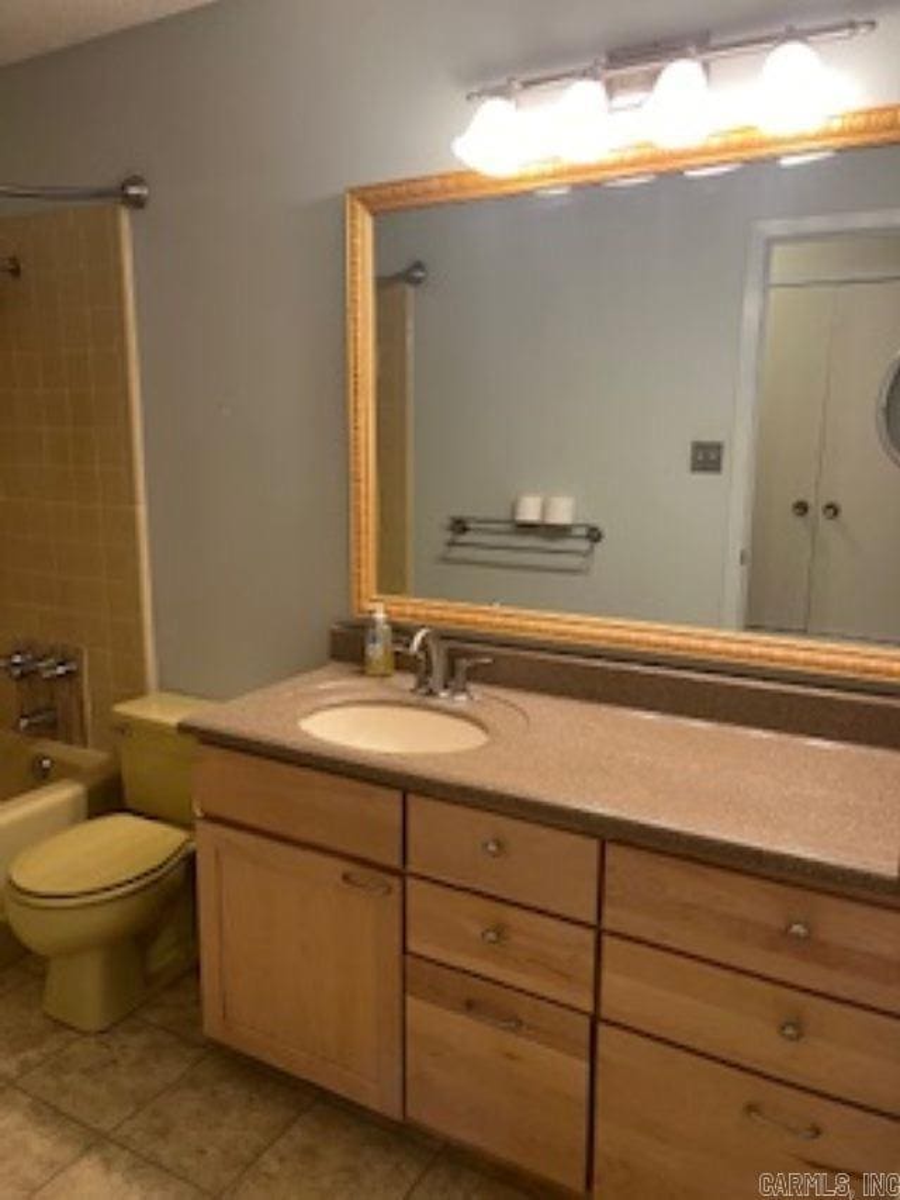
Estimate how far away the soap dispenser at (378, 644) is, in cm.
191.7
